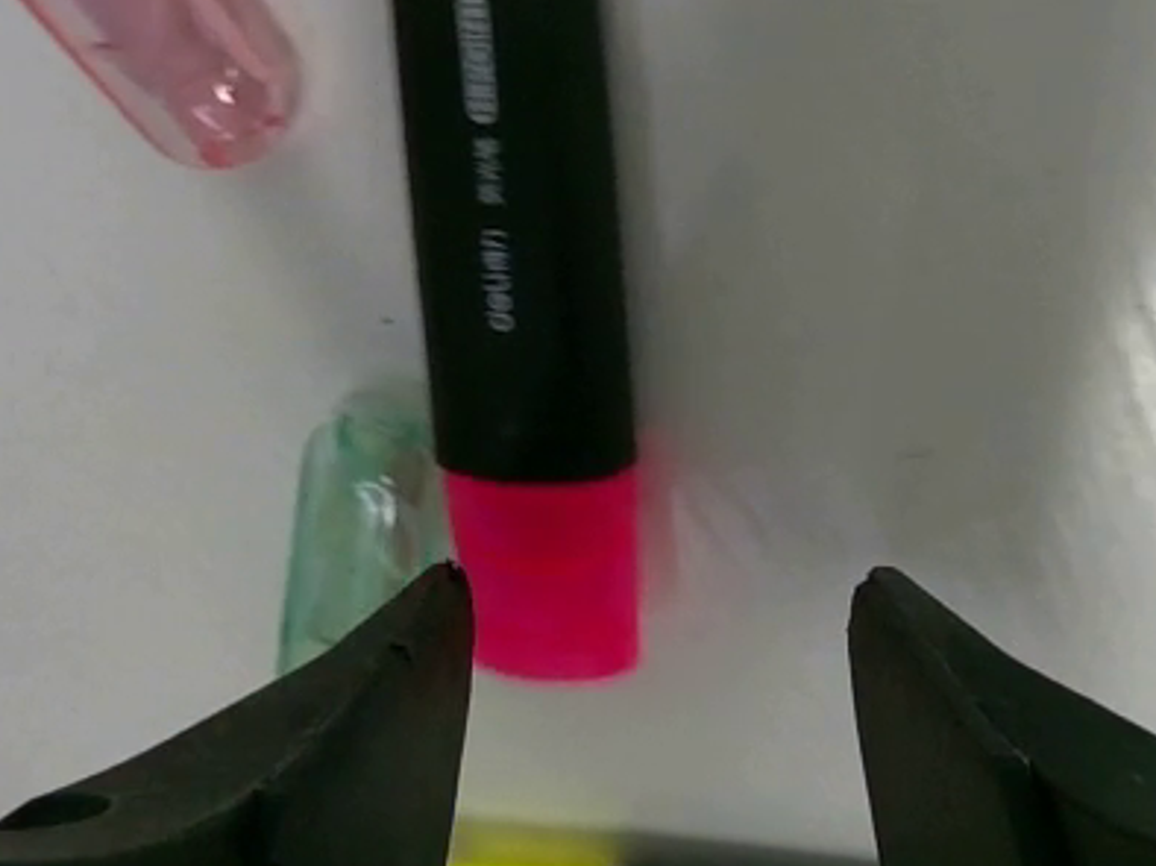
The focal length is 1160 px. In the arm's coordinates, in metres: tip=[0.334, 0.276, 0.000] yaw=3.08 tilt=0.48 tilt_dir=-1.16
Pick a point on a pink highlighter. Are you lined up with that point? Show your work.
Pink highlighter: at (509, 239)
Where the gripper would land: (686, 534)
Offset right in the picture ≈ -0.018 m
Offset up in the picture ≈ 0.046 m
Picture right, in the arm's axes = (cos(yaw), sin(yaw)) = (cos(3.08), sin(3.08)) = (-0.998, 0.062)
Picture up, in the arm's axes = (-sin(yaw), cos(yaw)) = (-0.062, -0.998)
Move = offset right × picture right + offset up × picture up = -0.018 × (-0.998, 0.062) + 0.046 × (-0.062, -0.998) = (0.015, -0.047) m
Target = tip + move = (0.334, 0.276) + (0.015, -0.047) = (0.349, 0.229) m
Length of the move = √(0.015² + (-0.047)²) = 0.049 m
Lined up (within 0.02 m)? 0.049 ≥ 0.02, so no
